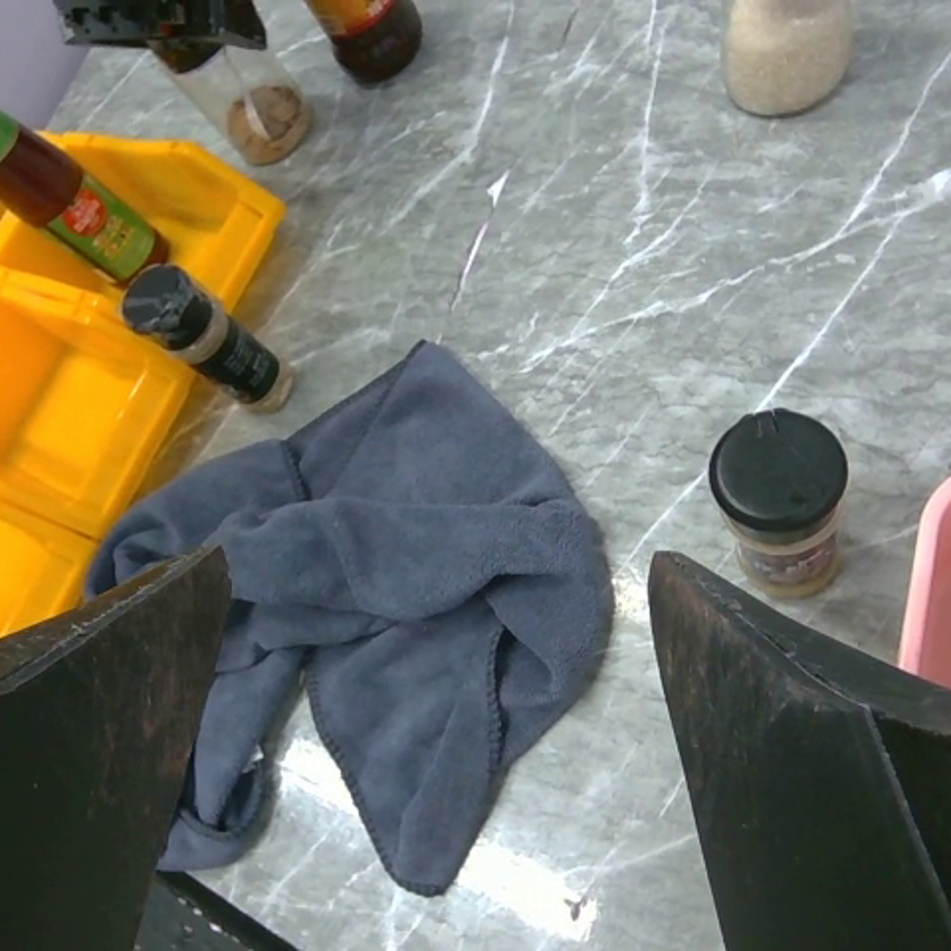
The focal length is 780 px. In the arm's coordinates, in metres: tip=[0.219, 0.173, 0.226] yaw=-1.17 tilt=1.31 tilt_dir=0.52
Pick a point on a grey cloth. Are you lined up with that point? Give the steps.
Grey cloth: pixel (417, 559)
Going straight down, the gripper lands at: (664, 699)
Gap right in the picture ≈ -0.103 m
Gap up in the picture ≈ 0.065 m
Picture right, in the arm's axes = (cos(yaw), sin(yaw)) = (cos(-1.17), sin(-1.17)) = (0.390, -0.921)
Picture up, in the arm's axes = (-sin(yaw), cos(yaw)) = (0.921, 0.390)
Move = gap right × picture right + gap up × picture up = -0.103 × (0.390, -0.921) + 0.065 × (0.921, 0.390) = (0.020, 0.120) m
New position = tip + move = (0.219, 0.173) + (0.020, 0.120) = (0.239, 0.293) m
Length of the move = √(0.020² + 0.120²) = 0.122 m
Lined up (within 0.02 m)? 0.122 ≥ 0.02, so no
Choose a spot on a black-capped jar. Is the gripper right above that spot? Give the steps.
Black-capped jar: pixel (777, 466)
Going straight down, the gripper lands at: (664, 699)
Gap right in the picture ≈ 0.062 m
Gap up in the picture ≈ 0.056 m
Picture right, in the arm's axes = (cos(yaw), sin(yaw)) = (cos(-1.17), sin(-1.17)) = (0.390, -0.921)
Picture up, in the arm's axes = (-sin(yaw), cos(yaw)) = (0.921, 0.390)
Move = gap right × picture right + gap up × picture up = 0.062 × (0.390, -0.921) + 0.056 × (0.921, 0.390) = (0.076, -0.035) m
New position = tip + move = (0.219, 0.173) + (0.076, -0.035) = (0.295, 0.138) m
Length of the move = √(0.076² + (-0.035)²) = 0.084 m
Lined up (within 0.02 m)? 0.084 ≥ 0.02, so no
